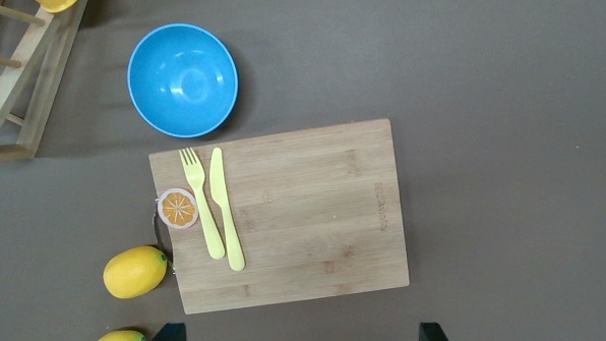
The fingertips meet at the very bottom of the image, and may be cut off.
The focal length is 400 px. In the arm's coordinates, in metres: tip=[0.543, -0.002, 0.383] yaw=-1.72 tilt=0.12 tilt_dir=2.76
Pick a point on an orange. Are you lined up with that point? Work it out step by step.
Orange: at (177, 204)
Going straight down, the gripper lands at: (328, 171)
Gap right in the image ≈ -0.209 m
Gap up in the image ≈ -0.042 m
Image right, in the arm's axes = (cos(yaw), sin(yaw)) = (cos(-1.72), sin(-1.72)) = (-0.149, -0.989)
Image up, in the arm's axes = (-sin(yaw), cos(yaw)) = (0.989, -0.149)
Move = gap right × image right + gap up × image up = -0.209 × (-0.149, -0.989) + (-0.042) × (0.989, -0.149) = (-0.010, 0.213) m
Goal = tip + move = (0.543, -0.002) + (-0.010, 0.213) = (0.533, 0.211) m
Length of the move = √((-0.010)² + 0.213²) = 0.213 m
Lined up (within 0.02 m)? 0.213 ≥ 0.02, so no
